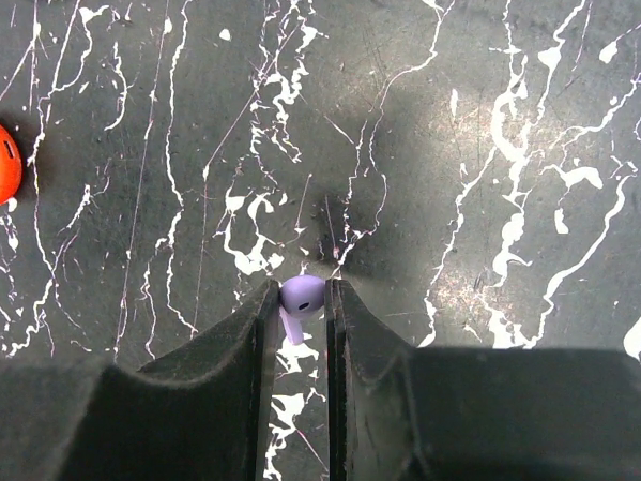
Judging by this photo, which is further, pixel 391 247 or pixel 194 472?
pixel 391 247

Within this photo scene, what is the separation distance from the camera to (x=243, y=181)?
19.9 centimetres

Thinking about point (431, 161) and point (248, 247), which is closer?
point (431, 161)

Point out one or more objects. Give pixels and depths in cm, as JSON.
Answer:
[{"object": "purple earbud", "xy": [302, 296], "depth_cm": 14.4}]

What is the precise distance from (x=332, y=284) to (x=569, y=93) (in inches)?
4.90

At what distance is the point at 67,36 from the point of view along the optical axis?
0.194 m

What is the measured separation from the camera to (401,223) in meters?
0.191

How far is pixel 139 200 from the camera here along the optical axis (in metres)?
0.211

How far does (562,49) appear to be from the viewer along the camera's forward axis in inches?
6.39

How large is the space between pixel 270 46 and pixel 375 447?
0.570ft

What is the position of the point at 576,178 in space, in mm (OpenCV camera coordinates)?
(107, -26, 174)

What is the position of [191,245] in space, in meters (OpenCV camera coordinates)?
(-0.065, 0.003, 0.212)

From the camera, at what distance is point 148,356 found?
0.235 m

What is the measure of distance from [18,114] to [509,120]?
232mm

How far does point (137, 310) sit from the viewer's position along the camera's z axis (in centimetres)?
22.8

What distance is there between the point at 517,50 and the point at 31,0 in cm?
21.6

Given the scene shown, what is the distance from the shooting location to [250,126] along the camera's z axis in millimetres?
191

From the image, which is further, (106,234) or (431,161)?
(106,234)
